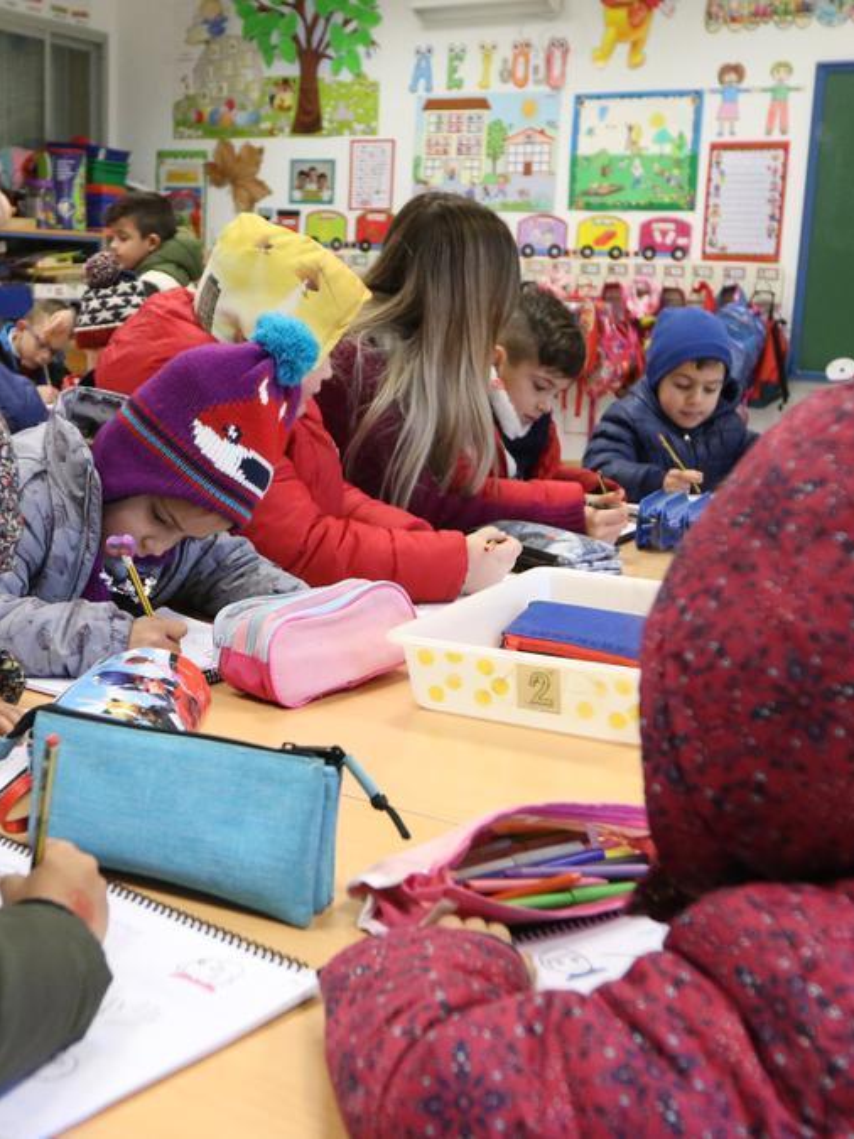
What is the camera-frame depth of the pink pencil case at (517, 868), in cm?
106.5
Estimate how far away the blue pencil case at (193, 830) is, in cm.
106.2
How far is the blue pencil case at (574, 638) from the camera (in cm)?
169.1
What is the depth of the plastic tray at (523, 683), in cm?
155.9
